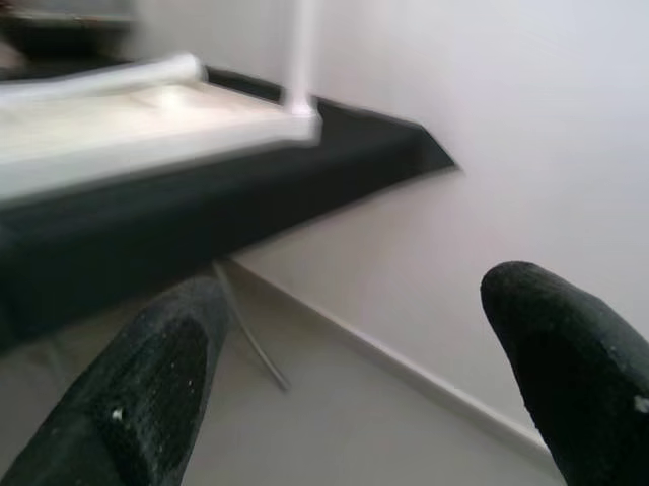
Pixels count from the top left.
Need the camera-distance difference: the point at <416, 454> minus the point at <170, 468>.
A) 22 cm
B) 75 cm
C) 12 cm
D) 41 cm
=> B) 75 cm
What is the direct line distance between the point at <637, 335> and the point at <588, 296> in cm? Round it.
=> 1 cm.
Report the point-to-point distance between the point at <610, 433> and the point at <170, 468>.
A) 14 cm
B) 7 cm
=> B) 7 cm
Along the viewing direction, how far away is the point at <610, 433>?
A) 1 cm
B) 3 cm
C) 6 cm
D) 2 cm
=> C) 6 cm
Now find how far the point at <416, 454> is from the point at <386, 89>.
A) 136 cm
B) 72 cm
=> B) 72 cm
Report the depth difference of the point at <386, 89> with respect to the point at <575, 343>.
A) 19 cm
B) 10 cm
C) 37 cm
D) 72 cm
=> D) 72 cm
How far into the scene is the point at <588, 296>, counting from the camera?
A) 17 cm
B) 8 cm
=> B) 8 cm
